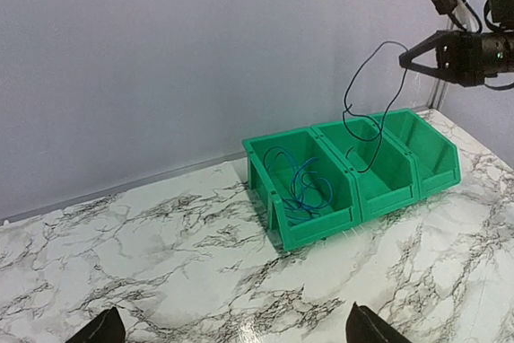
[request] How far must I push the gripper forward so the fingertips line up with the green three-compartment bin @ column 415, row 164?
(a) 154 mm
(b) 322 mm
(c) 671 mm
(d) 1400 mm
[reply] (b) 322 mm
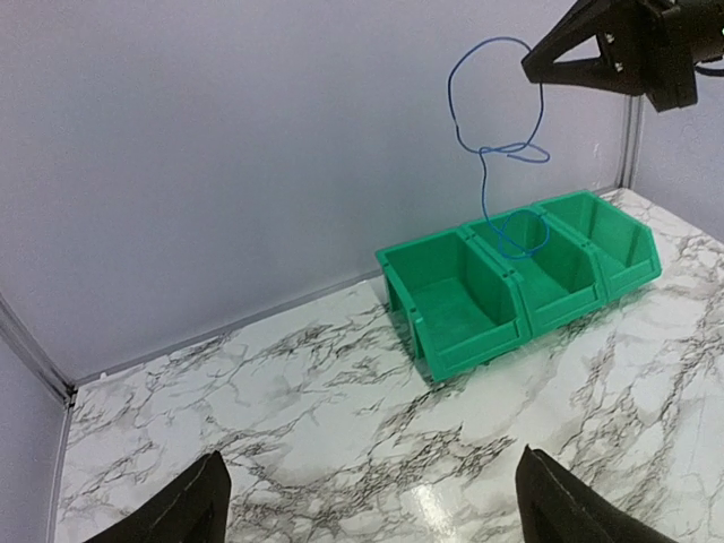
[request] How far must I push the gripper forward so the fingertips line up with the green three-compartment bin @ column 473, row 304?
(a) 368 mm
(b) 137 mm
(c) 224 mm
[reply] (a) 368 mm
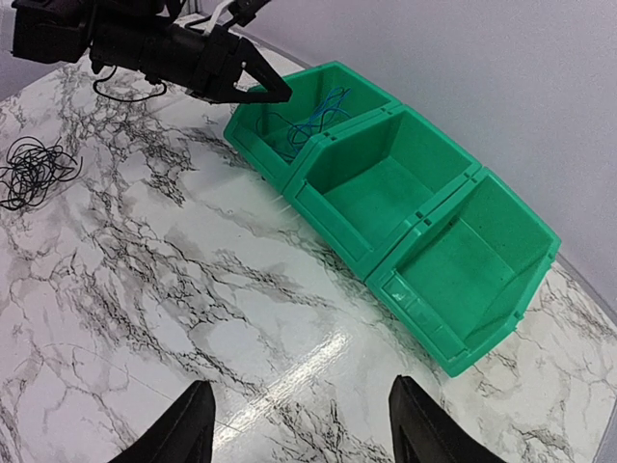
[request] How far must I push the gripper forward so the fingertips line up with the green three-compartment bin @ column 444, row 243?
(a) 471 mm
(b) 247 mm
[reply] (b) 247 mm
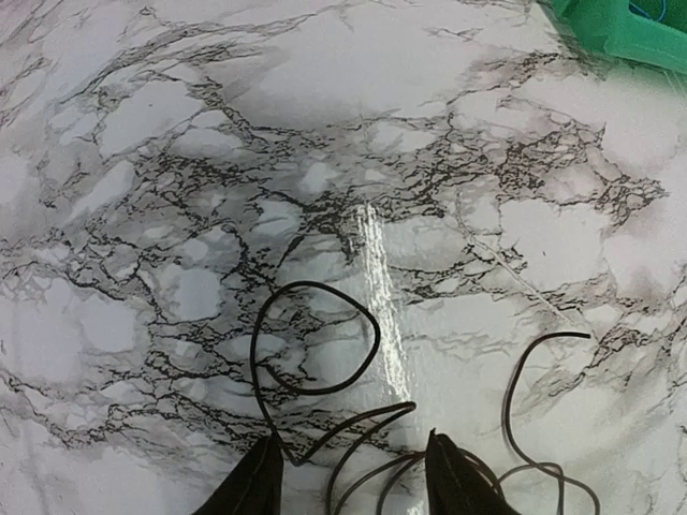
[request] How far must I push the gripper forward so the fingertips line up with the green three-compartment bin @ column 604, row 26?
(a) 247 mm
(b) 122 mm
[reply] (b) 122 mm
